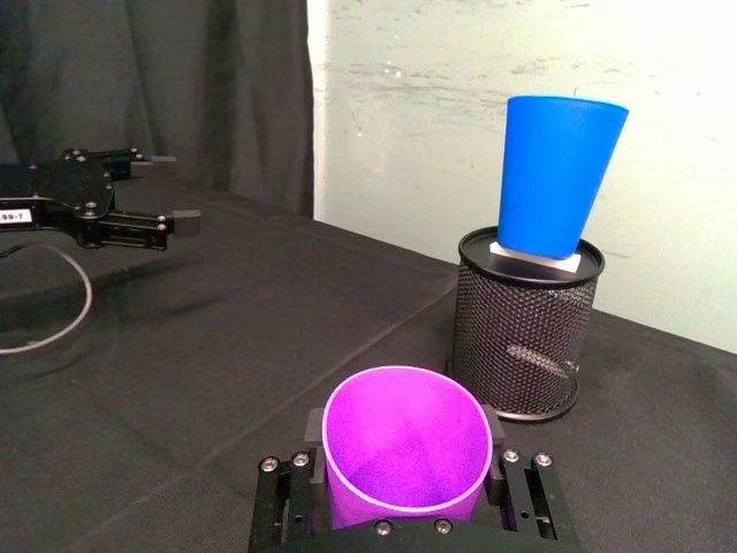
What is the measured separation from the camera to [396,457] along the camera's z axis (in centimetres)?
17.5

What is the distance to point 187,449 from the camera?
0.821 ft

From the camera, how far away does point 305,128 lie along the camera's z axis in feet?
2.917

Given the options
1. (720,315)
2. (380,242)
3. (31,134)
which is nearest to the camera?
(380,242)

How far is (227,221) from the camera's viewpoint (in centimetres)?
60.6

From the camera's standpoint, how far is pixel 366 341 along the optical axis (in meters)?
0.356

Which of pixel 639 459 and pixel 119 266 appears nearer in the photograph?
pixel 639 459

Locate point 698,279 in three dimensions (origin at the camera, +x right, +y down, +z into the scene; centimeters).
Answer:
(44.5, 0.3, 60.5)

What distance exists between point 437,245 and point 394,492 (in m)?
0.706

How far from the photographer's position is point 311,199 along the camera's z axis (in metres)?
0.954

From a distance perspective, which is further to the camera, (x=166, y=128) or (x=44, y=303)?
(x=166, y=128)

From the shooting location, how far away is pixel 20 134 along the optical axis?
2.068ft

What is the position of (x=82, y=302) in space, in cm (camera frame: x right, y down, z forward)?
(-25.1, 2.2, 39.7)

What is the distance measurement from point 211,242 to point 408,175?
43.1cm

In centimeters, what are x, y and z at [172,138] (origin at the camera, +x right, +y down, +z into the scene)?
(-33.7, -23.9, 77.8)

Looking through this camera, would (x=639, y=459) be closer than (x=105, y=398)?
Yes

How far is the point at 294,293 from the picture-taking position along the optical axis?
42.9 cm

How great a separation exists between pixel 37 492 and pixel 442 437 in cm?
20.5

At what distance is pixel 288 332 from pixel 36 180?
0.201 m

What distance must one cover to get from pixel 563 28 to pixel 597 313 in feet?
1.408

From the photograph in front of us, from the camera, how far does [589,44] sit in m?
0.599

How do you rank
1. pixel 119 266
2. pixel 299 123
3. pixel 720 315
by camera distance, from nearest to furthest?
pixel 119 266, pixel 720 315, pixel 299 123

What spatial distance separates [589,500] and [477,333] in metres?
0.102
